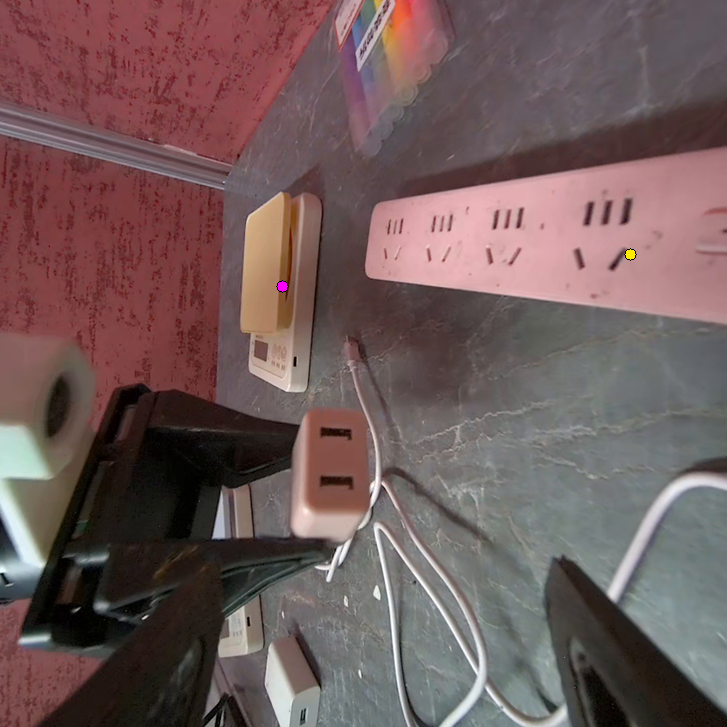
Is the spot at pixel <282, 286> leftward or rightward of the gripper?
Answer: left
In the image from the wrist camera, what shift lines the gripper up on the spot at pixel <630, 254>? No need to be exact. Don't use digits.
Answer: seventy-nine millimetres to the right, fifty-three millimetres up
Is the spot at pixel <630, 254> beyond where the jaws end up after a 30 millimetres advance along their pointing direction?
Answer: yes
